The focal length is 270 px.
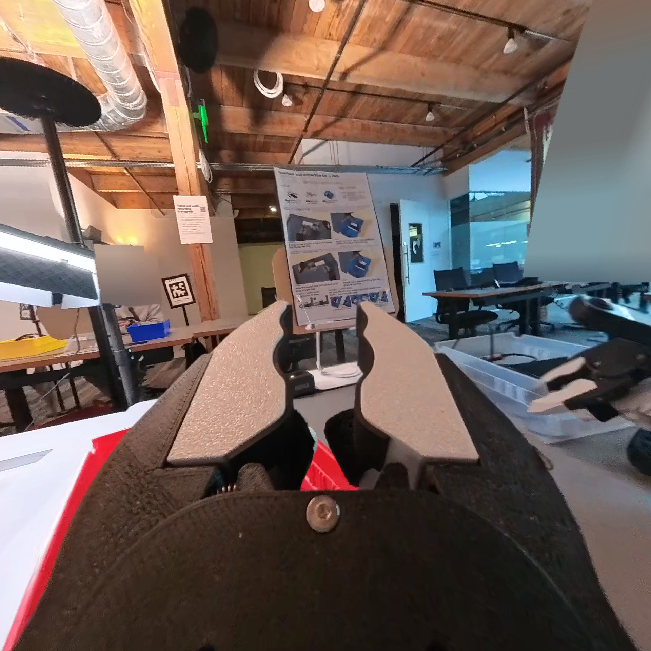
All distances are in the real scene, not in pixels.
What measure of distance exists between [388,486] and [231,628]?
0.03m

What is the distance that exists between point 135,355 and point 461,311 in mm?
3281

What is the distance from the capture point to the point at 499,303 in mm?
2579

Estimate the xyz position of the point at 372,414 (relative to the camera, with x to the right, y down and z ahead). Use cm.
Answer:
(1.2, 2.4, 7.2)

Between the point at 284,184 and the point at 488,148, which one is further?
the point at 488,148

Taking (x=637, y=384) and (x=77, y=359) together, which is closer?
(x=637, y=384)

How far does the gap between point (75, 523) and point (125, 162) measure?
204.33 inches

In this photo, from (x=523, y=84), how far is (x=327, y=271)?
509.1cm

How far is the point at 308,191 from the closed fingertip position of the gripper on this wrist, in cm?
71.8

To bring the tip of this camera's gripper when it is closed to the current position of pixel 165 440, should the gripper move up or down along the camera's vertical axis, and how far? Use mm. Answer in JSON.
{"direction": "down", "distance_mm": 38}

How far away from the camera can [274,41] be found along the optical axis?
2668 millimetres

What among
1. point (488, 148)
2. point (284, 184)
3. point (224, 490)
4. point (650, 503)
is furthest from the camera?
point (488, 148)

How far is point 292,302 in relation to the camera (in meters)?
0.71

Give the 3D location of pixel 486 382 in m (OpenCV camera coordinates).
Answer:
(0.292, 0.103, 0.495)

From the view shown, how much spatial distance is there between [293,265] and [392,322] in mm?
642

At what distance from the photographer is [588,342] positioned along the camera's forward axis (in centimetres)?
311.0

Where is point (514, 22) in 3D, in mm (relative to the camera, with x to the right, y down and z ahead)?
(1973, -3172, 2856)

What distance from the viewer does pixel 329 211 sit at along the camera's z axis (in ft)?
2.52

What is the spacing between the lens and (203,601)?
0.131ft

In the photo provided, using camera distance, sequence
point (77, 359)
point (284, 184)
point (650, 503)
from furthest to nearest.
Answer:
point (77, 359) > point (284, 184) > point (650, 503)

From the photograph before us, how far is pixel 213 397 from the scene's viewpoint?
3.04 inches

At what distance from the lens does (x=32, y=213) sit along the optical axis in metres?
3.62

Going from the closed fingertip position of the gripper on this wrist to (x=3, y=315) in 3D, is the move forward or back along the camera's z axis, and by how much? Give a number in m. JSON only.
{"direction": "forward", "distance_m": 3.203}

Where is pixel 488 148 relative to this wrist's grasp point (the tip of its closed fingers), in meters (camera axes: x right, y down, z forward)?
(2.804, -3.038, 4.546)

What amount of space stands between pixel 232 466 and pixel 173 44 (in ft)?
9.89

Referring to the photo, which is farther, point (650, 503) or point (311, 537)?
point (650, 503)

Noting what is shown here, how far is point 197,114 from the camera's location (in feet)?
10.09
